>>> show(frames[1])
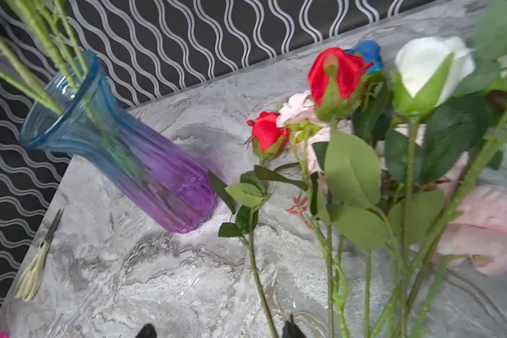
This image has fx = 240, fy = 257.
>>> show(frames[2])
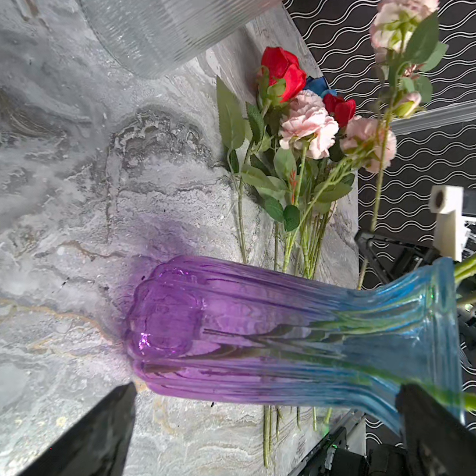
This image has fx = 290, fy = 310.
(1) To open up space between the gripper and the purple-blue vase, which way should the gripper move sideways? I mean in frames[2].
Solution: left
